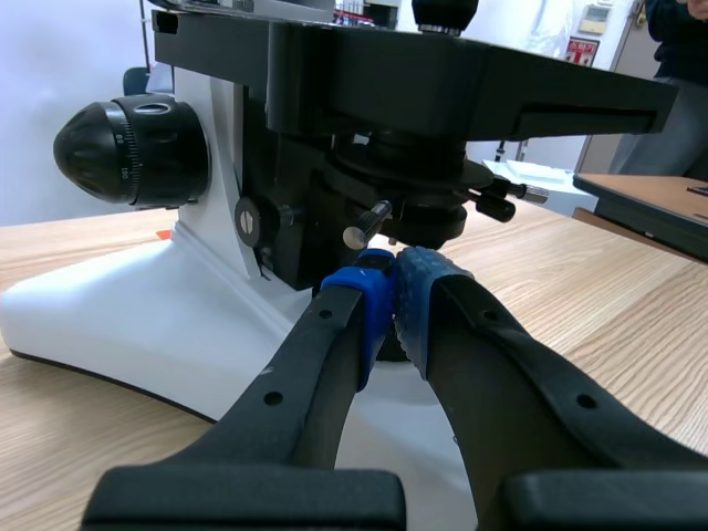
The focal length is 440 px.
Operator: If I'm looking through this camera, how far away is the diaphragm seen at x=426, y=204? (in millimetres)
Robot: 151
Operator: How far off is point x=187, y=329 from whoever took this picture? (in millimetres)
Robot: 206
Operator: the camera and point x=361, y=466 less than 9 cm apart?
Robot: No.
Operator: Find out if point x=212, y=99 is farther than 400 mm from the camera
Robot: No.
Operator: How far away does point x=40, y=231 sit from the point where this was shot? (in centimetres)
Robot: 39.4
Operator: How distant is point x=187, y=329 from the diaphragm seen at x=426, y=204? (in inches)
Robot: 5.1
